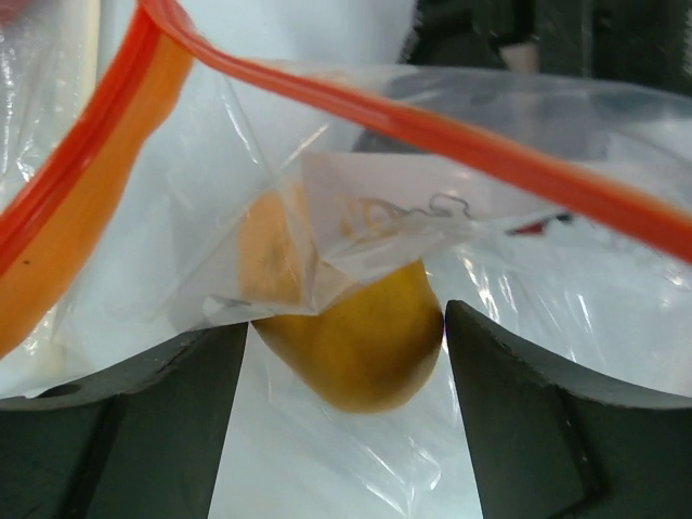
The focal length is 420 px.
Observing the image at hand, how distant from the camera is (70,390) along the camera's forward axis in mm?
75

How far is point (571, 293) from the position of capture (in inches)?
7.72

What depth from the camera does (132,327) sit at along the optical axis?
0.18 m

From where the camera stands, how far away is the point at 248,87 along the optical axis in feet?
0.64

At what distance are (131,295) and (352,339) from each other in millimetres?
114

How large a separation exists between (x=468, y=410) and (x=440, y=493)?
0.09 m

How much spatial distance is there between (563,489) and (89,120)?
8.13 inches

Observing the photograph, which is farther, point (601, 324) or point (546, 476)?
point (601, 324)

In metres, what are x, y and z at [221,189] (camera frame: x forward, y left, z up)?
(0.190, 0.056, 0.032)

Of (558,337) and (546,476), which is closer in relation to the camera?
(546,476)

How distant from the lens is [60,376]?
181 mm

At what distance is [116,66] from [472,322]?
0.591 ft

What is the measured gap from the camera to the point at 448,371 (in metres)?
0.19

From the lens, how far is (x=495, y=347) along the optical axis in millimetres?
101

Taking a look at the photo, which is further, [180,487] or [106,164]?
[106,164]

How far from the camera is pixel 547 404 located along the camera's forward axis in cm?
7.5

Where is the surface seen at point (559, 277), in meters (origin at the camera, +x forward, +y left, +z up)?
(0.196, -0.099, -0.008)

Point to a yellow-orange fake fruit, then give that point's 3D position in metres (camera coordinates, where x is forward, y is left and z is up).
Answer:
(357,341), at (0.122, -0.003, -0.023)
